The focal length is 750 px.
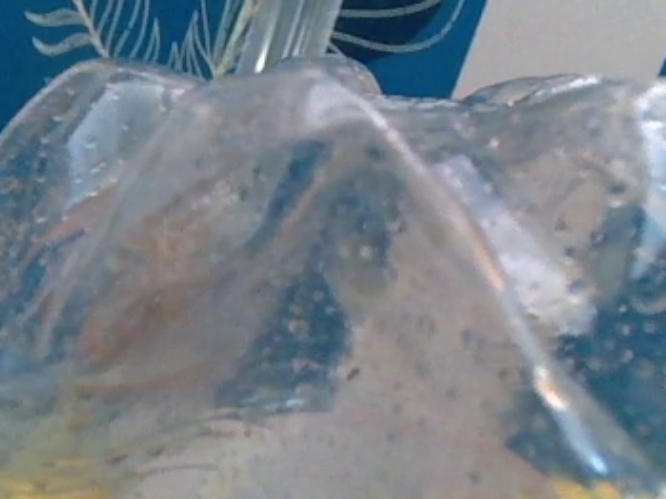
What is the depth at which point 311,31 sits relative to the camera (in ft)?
1.664

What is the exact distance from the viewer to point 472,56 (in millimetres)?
468

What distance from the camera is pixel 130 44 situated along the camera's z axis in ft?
1.375

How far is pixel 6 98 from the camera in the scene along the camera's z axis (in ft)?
1.198

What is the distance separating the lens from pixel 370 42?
499mm

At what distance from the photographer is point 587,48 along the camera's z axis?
17.15 inches

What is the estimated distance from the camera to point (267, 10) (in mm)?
498

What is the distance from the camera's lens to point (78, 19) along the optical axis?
383 mm
